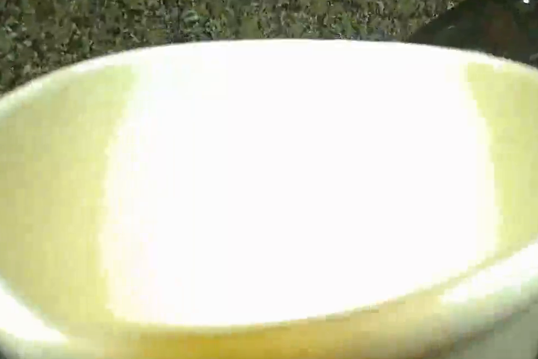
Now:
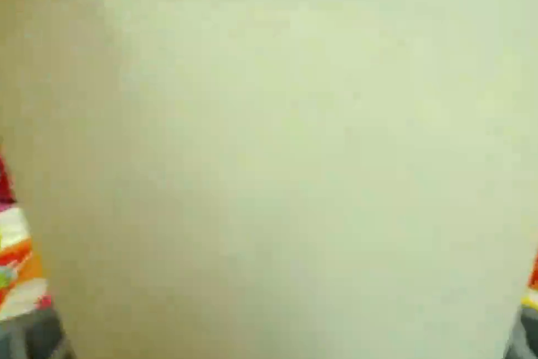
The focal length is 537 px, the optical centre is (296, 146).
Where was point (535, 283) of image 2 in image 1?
out of view
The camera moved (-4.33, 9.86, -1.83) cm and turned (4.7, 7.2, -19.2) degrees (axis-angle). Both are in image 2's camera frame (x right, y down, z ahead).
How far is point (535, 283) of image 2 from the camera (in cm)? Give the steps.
Same point in image 1: out of view, so can't triangulate
Depth ~ 16.2 cm
